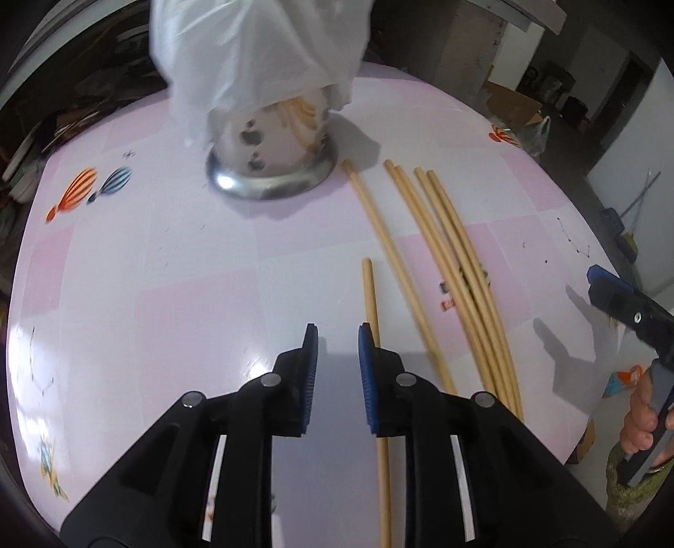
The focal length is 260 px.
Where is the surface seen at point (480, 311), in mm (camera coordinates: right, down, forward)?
(103, 31, 166)

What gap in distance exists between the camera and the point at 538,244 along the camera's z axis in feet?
0.679

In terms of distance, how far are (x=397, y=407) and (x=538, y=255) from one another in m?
0.229

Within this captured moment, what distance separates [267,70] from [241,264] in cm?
11.9

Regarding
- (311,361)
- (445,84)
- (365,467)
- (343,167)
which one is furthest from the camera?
(445,84)

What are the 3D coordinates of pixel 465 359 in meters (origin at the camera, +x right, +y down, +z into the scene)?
(0.085, 0.061, 0.151)

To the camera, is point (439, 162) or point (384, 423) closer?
point (384, 423)

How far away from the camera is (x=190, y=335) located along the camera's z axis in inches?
5.43

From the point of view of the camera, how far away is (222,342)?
0.140m

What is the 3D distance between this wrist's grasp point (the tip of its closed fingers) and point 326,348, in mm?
21

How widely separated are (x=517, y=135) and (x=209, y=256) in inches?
48.36

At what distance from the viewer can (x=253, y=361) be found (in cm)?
13.7

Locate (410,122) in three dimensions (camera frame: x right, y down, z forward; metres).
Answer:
(0.085, -0.173, 0.265)

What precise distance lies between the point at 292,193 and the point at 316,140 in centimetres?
4.6

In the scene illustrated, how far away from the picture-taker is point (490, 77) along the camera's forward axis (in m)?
0.838

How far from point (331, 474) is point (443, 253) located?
0.546 ft

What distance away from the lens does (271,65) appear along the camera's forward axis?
90mm

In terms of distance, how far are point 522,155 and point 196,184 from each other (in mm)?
416

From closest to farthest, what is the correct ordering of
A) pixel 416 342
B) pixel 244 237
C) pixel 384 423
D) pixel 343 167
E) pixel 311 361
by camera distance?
1. pixel 384 423
2. pixel 311 361
3. pixel 416 342
4. pixel 244 237
5. pixel 343 167

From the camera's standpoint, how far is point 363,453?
0.120 metres

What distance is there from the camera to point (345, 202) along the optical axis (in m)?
0.195

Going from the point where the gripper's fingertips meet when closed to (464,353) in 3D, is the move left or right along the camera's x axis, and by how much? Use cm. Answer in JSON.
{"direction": "right", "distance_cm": 8.5}

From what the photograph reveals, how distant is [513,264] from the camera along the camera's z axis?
0.191 metres

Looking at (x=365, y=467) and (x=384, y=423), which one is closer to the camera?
(x=384, y=423)

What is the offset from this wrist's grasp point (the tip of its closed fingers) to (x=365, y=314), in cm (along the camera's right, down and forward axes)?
(1.7, -0.6, 2.8)

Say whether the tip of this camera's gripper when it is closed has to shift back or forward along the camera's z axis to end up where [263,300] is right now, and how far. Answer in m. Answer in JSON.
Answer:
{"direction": "forward", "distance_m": 0.024}

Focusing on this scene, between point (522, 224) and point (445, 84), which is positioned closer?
point (522, 224)
